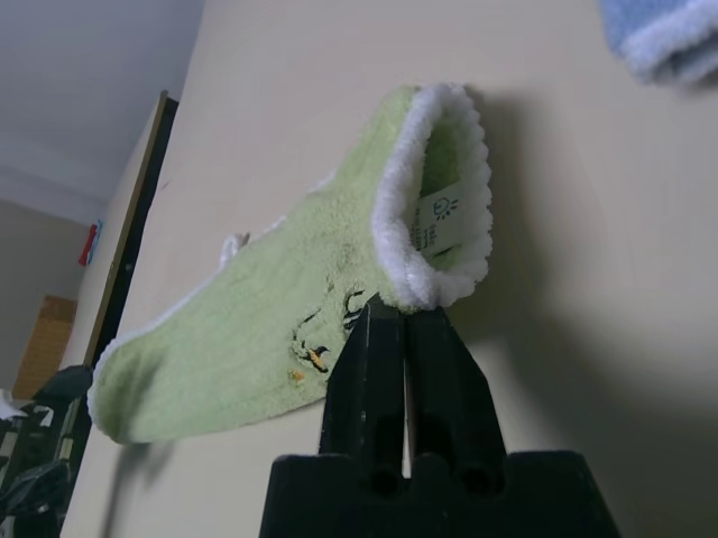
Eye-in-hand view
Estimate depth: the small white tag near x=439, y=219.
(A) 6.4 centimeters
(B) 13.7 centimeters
(B) 13.7 centimeters

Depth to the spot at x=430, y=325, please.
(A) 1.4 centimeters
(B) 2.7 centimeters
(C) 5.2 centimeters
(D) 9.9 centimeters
(D) 9.9 centimeters

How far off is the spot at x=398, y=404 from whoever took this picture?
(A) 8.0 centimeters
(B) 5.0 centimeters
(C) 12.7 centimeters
(A) 8.0 centimeters

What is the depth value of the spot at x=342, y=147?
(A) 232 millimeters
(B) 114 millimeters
(A) 232 millimeters

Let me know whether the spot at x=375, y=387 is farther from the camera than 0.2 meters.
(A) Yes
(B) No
(B) No

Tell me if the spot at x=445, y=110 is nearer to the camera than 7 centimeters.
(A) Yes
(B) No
(B) No

